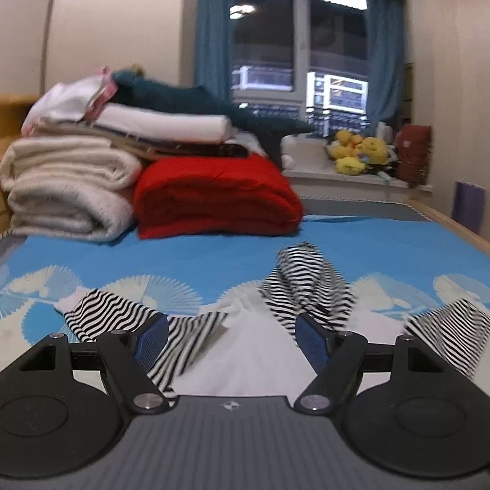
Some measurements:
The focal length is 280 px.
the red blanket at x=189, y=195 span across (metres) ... 0.249
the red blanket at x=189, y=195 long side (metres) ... 0.541
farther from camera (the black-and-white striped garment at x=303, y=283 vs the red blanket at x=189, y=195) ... red blanket
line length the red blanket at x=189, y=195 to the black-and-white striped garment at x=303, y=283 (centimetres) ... 46.4
